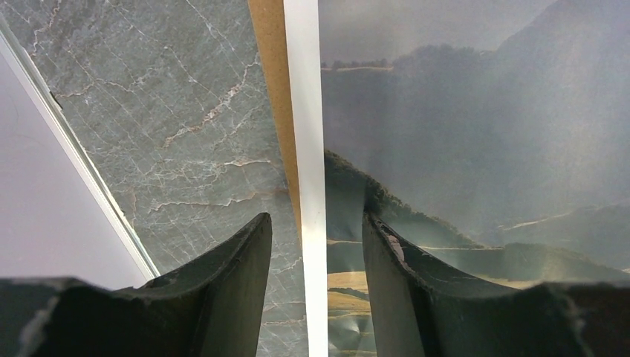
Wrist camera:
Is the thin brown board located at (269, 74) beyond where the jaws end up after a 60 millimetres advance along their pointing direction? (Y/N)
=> N
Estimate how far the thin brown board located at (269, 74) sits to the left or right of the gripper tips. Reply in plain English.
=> Probably 18 millimetres to the left.
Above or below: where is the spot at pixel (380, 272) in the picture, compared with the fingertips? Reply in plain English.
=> The spot at pixel (380, 272) appears below the fingertips in the picture.
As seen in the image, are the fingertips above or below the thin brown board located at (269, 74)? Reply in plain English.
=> In the image, the fingertips are below the thin brown board located at (269, 74).
